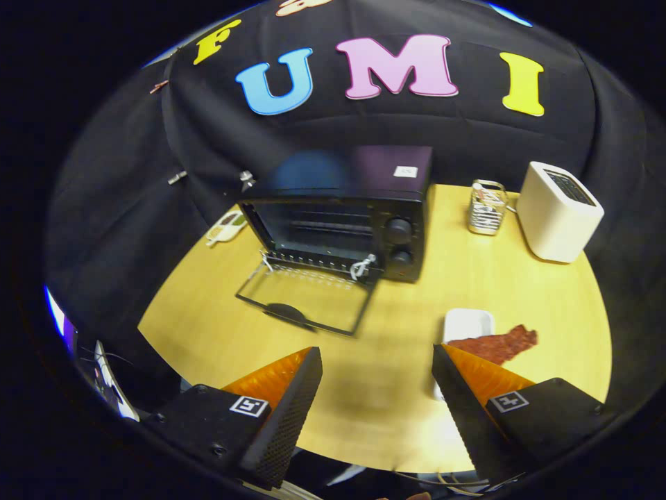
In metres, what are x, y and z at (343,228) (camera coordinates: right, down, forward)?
(0.020, -0.053, 0.477)

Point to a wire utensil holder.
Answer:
[486,206]

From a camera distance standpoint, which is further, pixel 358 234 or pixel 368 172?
pixel 358 234

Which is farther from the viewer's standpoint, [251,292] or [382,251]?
[251,292]

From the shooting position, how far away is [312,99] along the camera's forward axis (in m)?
0.62

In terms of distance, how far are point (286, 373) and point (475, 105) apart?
31.64 inches

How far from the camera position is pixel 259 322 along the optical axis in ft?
1.31

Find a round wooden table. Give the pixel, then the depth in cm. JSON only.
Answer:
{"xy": [374, 388], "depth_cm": 25.6}

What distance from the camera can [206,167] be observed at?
0.93 metres

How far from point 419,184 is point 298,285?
0.29 m

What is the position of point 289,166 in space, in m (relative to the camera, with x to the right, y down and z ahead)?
(-0.096, -0.197, 0.438)

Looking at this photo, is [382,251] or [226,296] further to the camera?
[226,296]

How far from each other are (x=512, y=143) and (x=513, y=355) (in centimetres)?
72.0

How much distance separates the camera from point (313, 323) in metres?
0.35

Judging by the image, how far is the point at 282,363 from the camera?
115 millimetres

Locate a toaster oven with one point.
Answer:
[345, 207]

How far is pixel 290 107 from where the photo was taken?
0.66m

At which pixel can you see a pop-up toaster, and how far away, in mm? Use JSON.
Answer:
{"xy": [556, 211], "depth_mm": 240}

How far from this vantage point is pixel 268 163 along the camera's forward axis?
0.88 meters

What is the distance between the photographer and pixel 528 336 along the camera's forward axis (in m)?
0.17

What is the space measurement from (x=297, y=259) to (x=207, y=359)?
1.077ft
